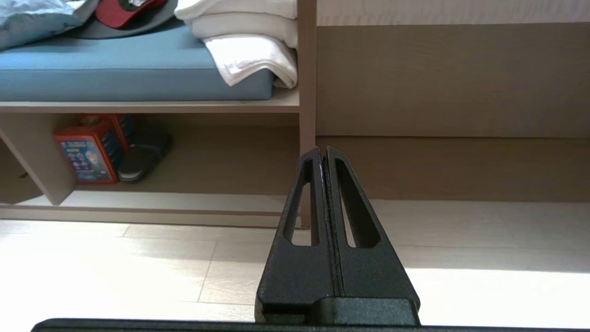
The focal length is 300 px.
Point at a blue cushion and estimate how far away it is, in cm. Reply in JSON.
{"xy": [154, 66], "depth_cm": 67.9}
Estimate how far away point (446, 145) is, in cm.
125.1
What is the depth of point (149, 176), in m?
1.04
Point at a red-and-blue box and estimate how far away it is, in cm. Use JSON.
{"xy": [86, 141], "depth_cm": 91.9}
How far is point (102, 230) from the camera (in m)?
0.96
